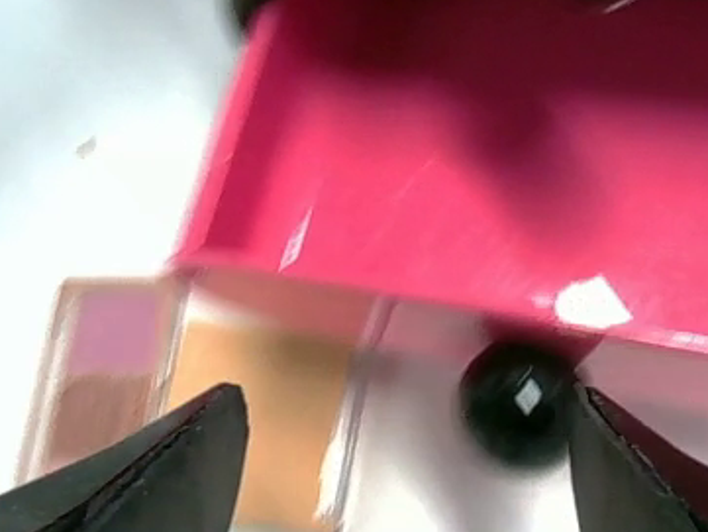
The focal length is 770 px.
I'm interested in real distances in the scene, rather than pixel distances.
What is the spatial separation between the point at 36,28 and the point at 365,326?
0.868ft

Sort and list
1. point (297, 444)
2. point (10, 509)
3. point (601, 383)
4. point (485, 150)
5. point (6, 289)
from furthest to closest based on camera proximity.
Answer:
1. point (6, 289)
2. point (297, 444)
3. point (485, 150)
4. point (601, 383)
5. point (10, 509)

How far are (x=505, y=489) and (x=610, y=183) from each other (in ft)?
0.358

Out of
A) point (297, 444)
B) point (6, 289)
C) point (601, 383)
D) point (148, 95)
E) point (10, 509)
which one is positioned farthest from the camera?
point (148, 95)

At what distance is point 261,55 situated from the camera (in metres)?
0.201

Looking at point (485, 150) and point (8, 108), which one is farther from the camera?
point (8, 108)

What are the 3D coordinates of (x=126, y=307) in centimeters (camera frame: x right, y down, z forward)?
(-8.4, 1.6, 29.6)

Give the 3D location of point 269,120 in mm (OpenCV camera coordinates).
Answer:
(-21, -37, 203)

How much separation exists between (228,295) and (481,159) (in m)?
0.074

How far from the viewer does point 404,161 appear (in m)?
0.206

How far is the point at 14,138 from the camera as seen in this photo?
348mm

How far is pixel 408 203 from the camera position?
7.93 inches

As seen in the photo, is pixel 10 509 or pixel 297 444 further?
pixel 297 444

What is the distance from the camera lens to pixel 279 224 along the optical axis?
0.668ft

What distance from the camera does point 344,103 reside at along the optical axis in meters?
0.216

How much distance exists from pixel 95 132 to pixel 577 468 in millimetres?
269

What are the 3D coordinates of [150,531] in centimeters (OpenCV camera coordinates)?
(-2.7, 3.5, 10.3)

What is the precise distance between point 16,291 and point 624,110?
24.0 cm

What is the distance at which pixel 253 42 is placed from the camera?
203 millimetres

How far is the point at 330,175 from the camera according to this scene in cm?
20.9

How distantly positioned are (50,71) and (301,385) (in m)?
0.195

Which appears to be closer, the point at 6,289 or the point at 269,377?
the point at 269,377

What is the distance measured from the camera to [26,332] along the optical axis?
30.7 centimetres
